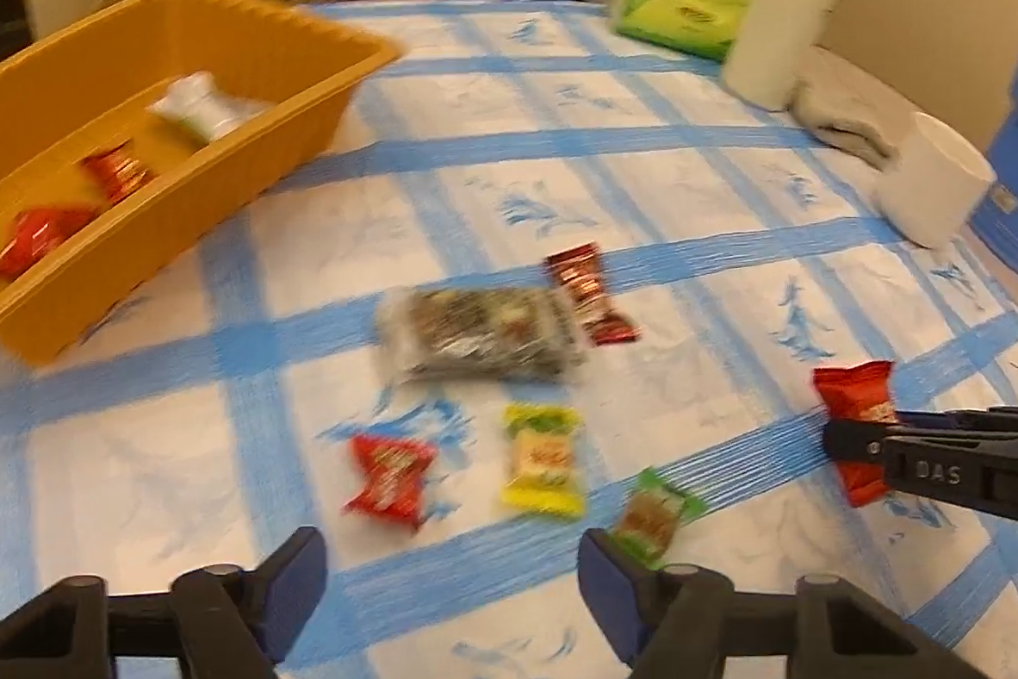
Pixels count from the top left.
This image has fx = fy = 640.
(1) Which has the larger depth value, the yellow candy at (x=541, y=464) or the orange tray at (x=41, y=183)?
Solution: The orange tray
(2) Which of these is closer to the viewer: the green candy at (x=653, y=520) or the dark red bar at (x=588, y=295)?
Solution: The green candy
